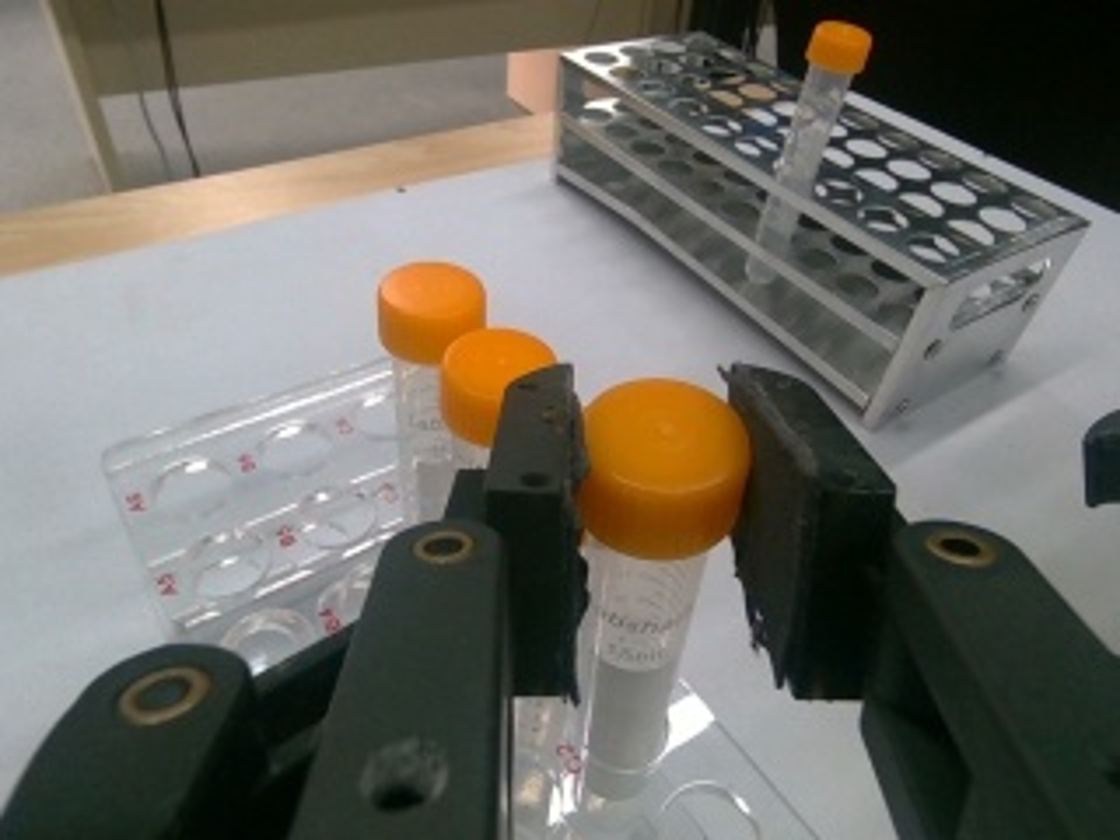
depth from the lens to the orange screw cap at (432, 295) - 14.4 centimeters
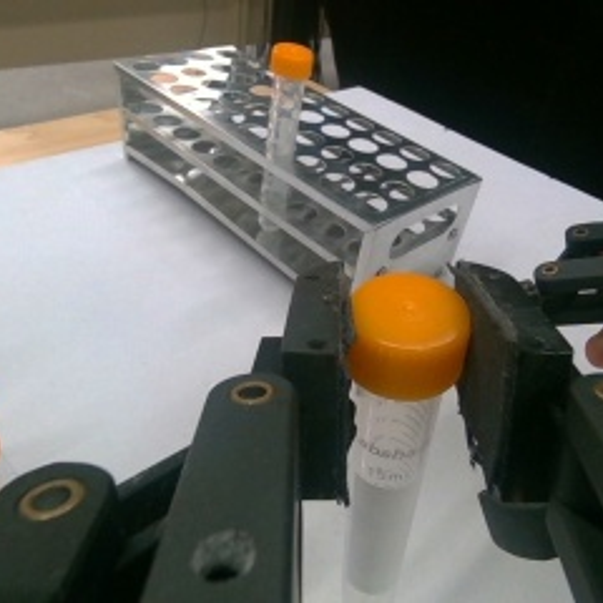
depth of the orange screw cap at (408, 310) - 9.3 centimeters
